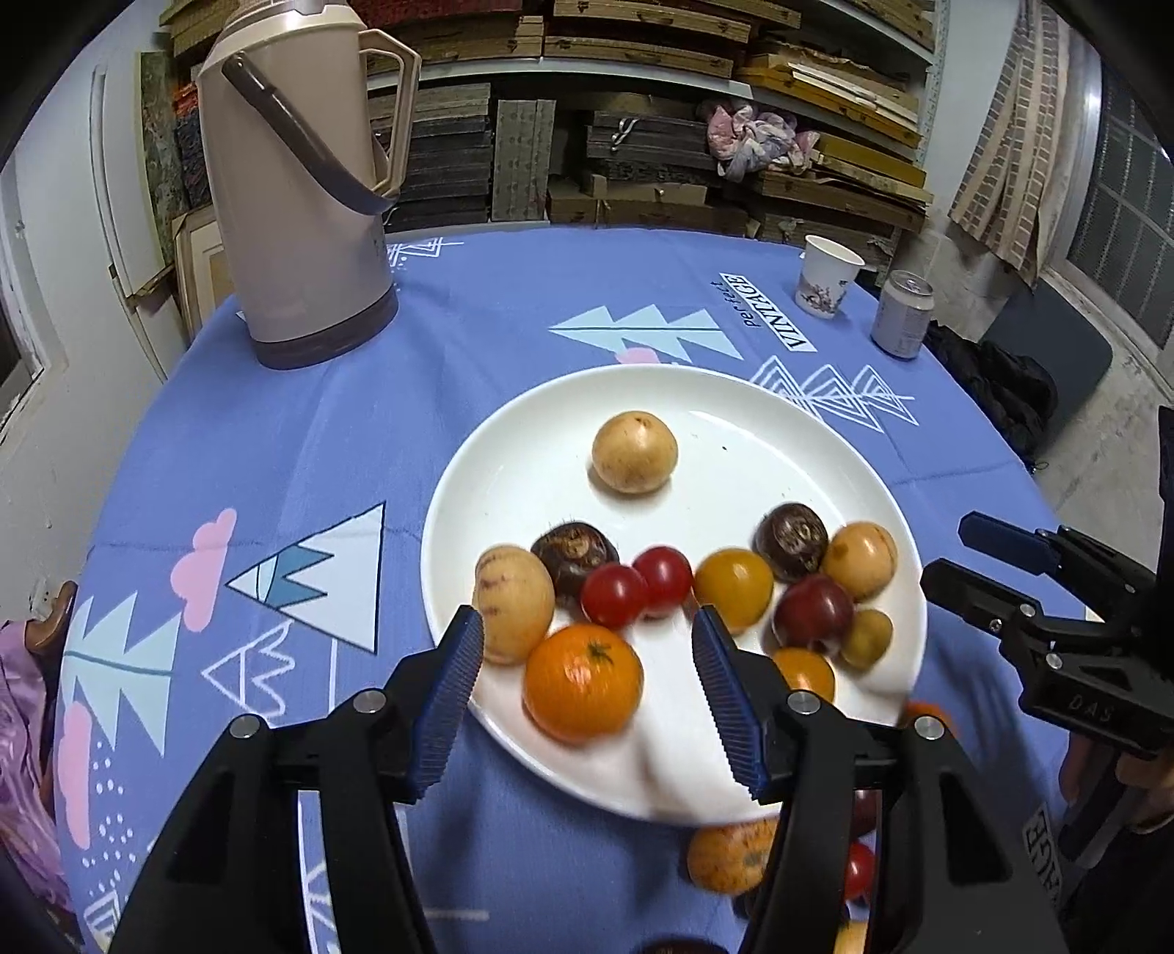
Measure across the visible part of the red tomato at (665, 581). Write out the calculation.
Actual size ≈ 2.9 cm
Endpoints: (655, 547), (674, 610)
Size in pixels = sqrt((674 - 655)^2 + (610 - 547)^2) = 66 px
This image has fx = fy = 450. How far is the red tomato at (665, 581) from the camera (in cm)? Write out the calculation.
Depth = focal length * actual size / size in pixels = 450 * 2.9 / 66 = 19.8 cm
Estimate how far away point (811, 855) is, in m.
0.041
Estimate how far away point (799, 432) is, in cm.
26.9
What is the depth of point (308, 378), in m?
0.321
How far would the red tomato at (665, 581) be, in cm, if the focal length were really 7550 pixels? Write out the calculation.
Depth = focal length * actual size / size in pixels = 7550 * 2.9 / 66 = 331.7 cm
